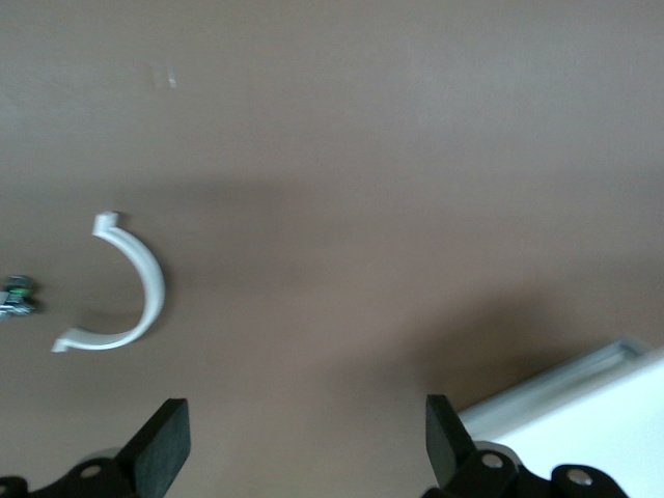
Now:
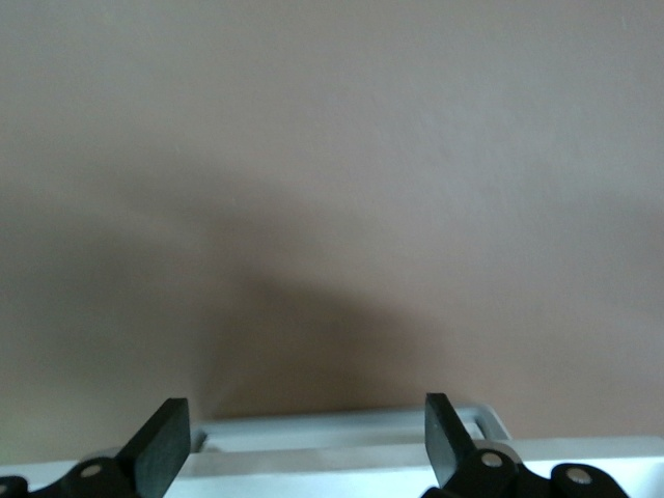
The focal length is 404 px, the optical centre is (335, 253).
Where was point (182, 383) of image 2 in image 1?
[418, 404]
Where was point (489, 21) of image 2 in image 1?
[542, 106]
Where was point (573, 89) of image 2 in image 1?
[611, 123]
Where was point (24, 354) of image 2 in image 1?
[311, 428]
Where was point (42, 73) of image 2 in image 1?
[269, 257]
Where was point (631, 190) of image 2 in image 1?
out of view
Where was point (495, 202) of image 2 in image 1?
[584, 211]
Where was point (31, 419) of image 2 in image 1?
[328, 465]
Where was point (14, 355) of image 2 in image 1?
[304, 431]
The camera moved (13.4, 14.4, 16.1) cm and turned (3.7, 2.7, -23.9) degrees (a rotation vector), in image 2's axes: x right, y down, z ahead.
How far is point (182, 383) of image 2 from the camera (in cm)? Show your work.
Same point in image 1: (418, 404)
Lens distortion: small
Corrected for the turn = (418, 404) rotated by (-3.7, -2.7, 23.9) degrees = (326, 451)
Parallax in x = 326 − 182 = 144 px
Pixels from centre = 326 − 335 = -9 px
Depth = (focal length × move right − pixels from centre × move ahead) / parallax = (404 × 13.4 − (-9) × 16.1) / 144 = (5413.6 − (-144.9)) / 144 = 5558.5 / 144 = 38.6 cm
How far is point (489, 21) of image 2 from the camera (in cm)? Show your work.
Same point in image 1: (542, 106)
Lens distortion: small
Corrected for the turn = (542, 106) rotated by (-3.7, -2.7, 23.9) degrees = (551, 225)
Parallax in y = 225 − 21 = 204 px
Pixels from centre = 225 − 253 = -28 px
Depth = (focal length × move down − pixels from centre × move ahead) / parallax = (404 × 14.4 − (-28) × 16.1) / 204 = (5817.6 − (-450.8)) / 204 = 6268.4 / 204 = 30.7 cm
